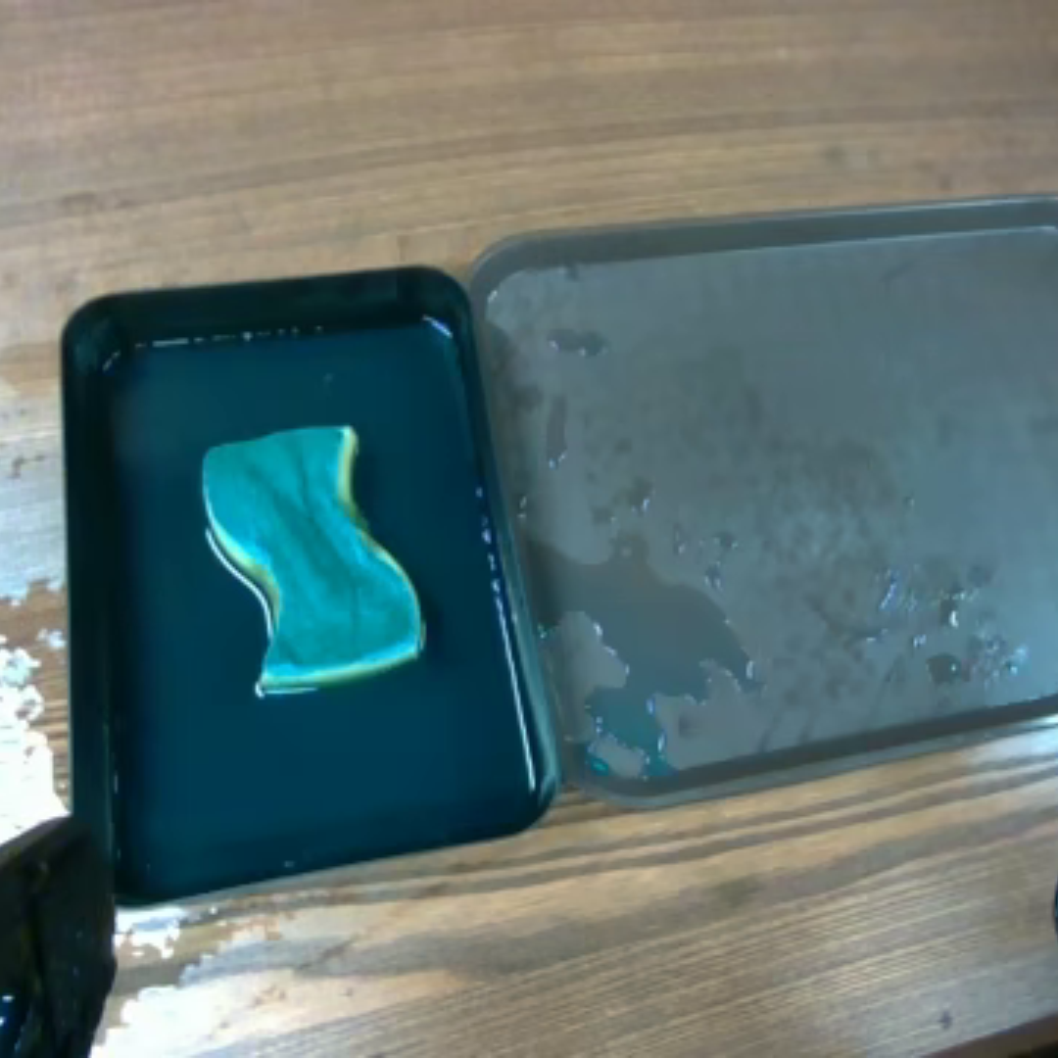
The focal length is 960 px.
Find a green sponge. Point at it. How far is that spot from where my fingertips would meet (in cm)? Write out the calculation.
Where the fingertips would meet: pixel (576, 868), depth ≈ 9.5 cm
Green sponge: pixel (286, 527), depth ≈ 41.5 cm
Forward = object depth - fingertip depth = 41.5 - 9.5 = 32.0 cm
Right of the fingertips ≈ -12.9 cm
Down from the fingertips ≈ -3.5 cm
Straight-line distance = √(forward² + right² + down²) = √(32.0² + (-12.9)² + (-3.5)²) = 34.7 cm
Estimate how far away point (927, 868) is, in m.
0.430
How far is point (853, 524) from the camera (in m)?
0.484
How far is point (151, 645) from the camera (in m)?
0.417
